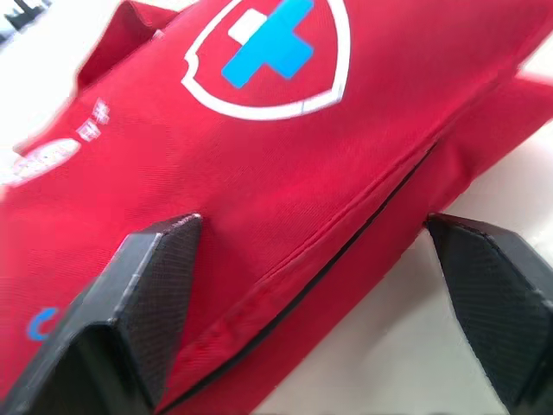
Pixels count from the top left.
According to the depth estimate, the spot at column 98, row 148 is 12.7 centimetres from the camera.
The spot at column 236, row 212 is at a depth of 9.5 centimetres.
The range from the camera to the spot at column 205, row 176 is 10.2 centimetres.
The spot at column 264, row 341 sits 9.5 centimetres from the camera.
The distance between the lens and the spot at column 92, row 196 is 11.7 centimetres.
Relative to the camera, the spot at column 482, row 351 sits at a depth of 7.5 centimetres.
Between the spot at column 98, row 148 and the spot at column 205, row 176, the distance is 5.5 centimetres.
